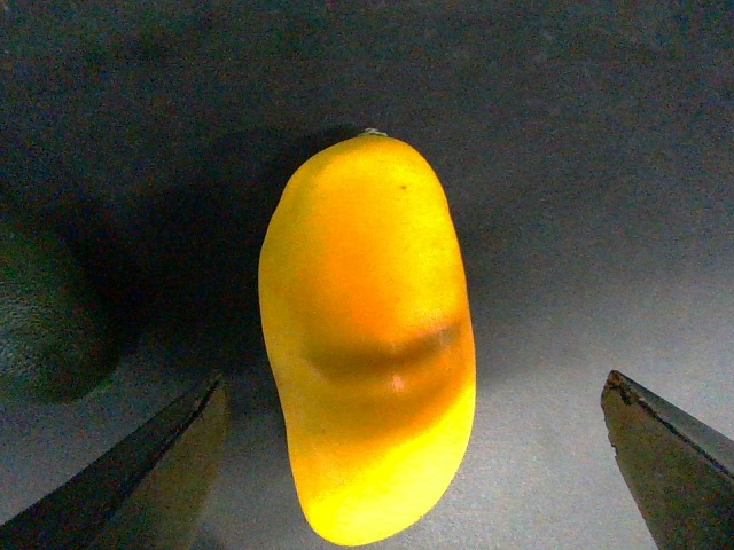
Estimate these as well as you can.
Input: by how far is the yellow-orange mango above or below the gripper axis in the wrist cam image
Output: Up: 1 mm
Input: How far apart are the fingertips and the green fruit?
Output: 98 mm
Input: Give the lateral move that would center the gripper on the yellow-orange mango.
Output: Left: 8 mm
